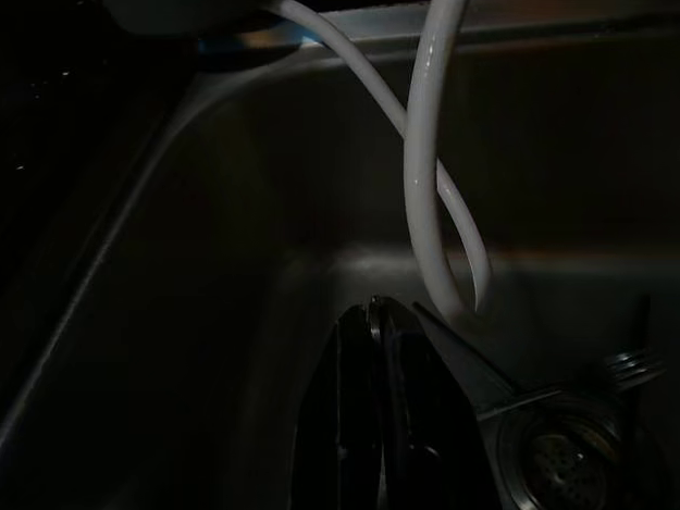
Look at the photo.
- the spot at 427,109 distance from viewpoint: 9.6 centimeters
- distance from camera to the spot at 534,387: 32.9 centimeters
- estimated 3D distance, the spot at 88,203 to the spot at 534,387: 31.7 centimeters
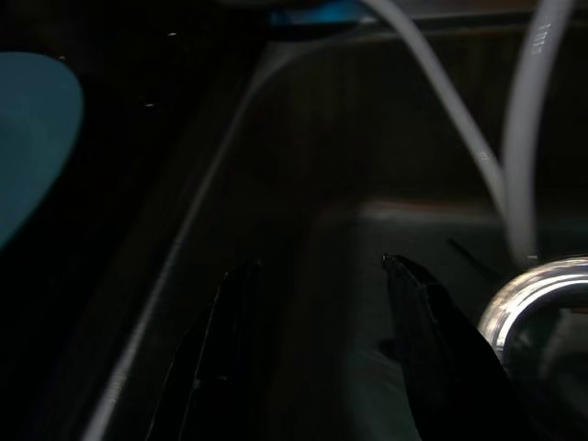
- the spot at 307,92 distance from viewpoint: 24.5 centimeters
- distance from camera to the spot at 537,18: 18.3 centimeters
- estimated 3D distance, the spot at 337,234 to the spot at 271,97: 13.7 centimeters
